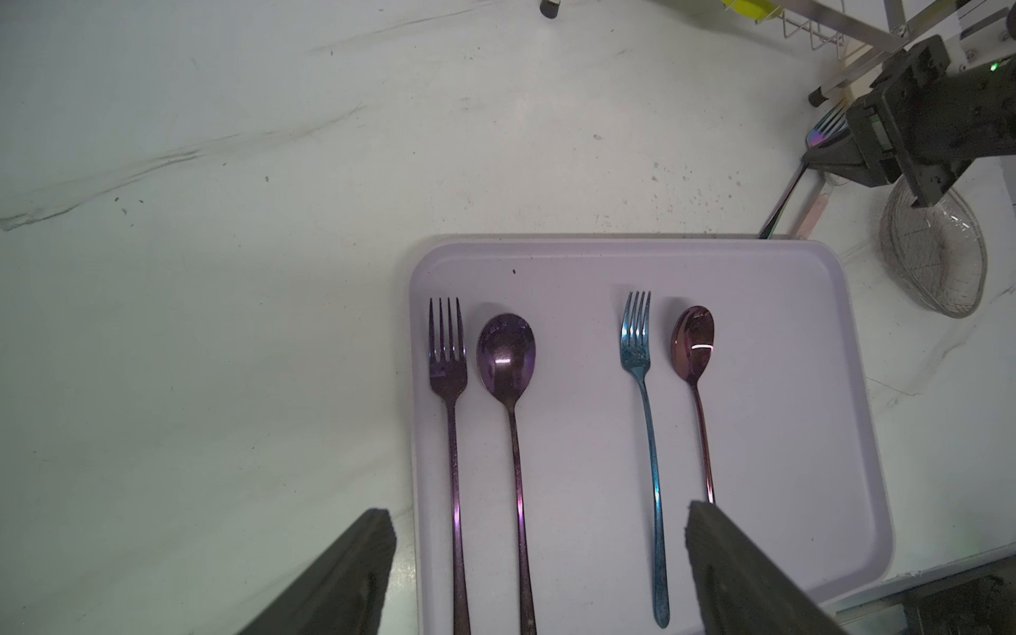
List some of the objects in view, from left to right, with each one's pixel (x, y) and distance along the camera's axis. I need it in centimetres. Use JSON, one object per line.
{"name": "purple fork", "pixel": [448, 369], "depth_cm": 22.7}
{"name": "purple spoon", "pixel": [506, 345], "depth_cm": 22.7}
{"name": "blue fork", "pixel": [634, 350], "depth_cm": 26.7}
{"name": "purple spoon", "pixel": [693, 335], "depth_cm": 26.8}
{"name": "light purple tray", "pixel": [794, 452], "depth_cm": 29.8}

